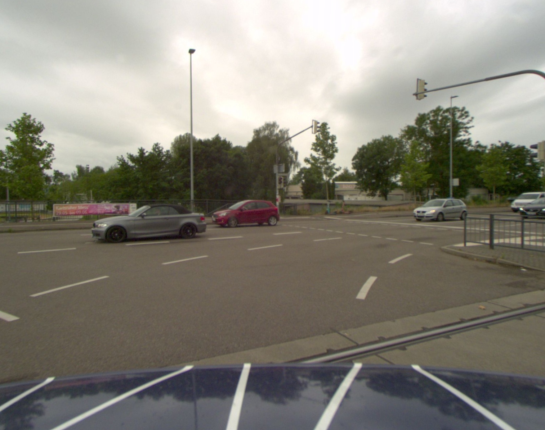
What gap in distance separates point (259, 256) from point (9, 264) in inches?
258

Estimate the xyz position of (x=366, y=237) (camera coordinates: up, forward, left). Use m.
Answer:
(-0.91, 14.18, -3.86)

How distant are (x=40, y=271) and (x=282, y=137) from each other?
171 feet

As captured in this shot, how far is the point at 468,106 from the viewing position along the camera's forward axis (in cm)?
5384

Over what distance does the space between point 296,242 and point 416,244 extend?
4.21 m

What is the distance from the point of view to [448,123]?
53336mm

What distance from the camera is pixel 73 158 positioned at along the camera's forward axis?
2124 cm

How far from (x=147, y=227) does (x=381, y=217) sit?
1973 centimetres

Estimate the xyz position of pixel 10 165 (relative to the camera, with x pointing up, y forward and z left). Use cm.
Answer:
(306, 1885, 1618)

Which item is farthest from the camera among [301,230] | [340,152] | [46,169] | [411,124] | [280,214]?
[411,124]

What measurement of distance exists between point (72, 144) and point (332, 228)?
1798 centimetres

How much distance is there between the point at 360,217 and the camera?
88.3 feet

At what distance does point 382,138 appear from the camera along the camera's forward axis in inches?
2621

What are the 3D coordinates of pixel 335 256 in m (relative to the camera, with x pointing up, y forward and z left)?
(-1.16, 9.60, -1.74)

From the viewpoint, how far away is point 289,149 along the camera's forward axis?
58.6 metres

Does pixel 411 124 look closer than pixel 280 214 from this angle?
No

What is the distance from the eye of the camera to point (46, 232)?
1583 centimetres

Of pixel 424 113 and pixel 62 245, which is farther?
pixel 424 113

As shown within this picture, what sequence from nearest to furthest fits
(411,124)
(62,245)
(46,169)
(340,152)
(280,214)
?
(62,245) → (280,214) → (46,169) → (340,152) → (411,124)

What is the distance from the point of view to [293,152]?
59571 mm

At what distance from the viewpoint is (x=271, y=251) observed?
10.5 m

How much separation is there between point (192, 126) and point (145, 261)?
16.9m

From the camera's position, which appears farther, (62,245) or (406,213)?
(406,213)
